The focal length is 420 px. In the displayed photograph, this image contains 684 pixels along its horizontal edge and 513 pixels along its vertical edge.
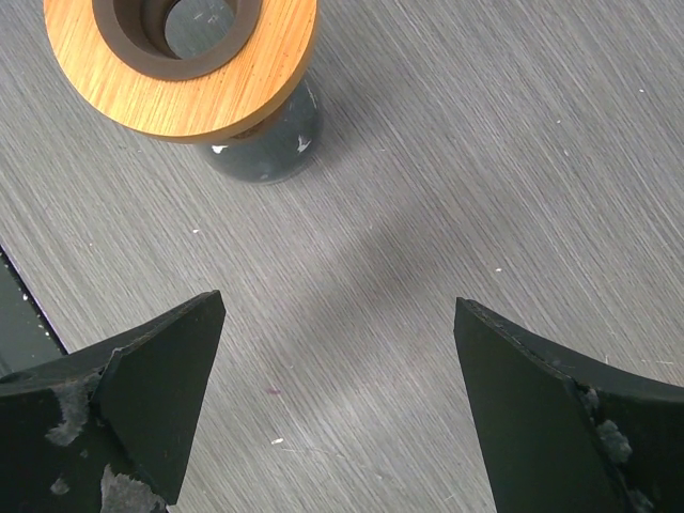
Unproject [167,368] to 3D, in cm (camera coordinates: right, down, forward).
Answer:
(-4.5, 2.8, 10.5)

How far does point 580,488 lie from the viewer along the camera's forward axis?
0.242 ft

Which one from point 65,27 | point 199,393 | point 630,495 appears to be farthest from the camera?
point 65,27

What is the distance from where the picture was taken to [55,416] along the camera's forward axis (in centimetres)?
6.5

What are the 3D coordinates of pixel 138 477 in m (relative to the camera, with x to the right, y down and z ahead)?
(-0.045, 0.049, 0.091)

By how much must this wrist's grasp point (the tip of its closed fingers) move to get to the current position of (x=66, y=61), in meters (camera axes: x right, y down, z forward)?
(-0.097, -0.088, 0.000)

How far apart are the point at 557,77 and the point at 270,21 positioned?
22.0 centimetres

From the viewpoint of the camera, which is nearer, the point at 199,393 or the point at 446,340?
the point at 199,393

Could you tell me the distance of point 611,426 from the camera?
2.49 inches

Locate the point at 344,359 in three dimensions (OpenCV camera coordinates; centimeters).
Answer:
(0.1, 7.2, 28.9)

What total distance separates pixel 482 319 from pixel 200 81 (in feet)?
0.407

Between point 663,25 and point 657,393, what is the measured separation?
31.9 cm

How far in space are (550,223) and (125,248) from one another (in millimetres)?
296

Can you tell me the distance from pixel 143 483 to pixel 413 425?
0.738ft

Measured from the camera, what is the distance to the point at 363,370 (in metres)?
0.289

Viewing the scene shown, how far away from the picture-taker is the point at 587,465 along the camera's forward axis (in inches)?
2.74

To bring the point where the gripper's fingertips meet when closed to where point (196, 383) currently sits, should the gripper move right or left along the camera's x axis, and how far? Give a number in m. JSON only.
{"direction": "left", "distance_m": 0.042}

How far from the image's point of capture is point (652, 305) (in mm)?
279

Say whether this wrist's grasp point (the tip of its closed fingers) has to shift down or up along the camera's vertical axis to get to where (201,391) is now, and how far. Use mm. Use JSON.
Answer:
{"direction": "down", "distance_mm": 25}

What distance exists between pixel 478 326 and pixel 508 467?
0.126ft

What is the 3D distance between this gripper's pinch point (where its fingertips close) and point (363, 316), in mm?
142

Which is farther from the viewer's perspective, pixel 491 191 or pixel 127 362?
pixel 491 191

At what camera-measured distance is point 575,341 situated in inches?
11.09

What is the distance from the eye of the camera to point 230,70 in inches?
5.78

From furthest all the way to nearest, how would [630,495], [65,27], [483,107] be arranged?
[483,107]
[65,27]
[630,495]

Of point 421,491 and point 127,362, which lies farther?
point 421,491

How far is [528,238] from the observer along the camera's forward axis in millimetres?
282
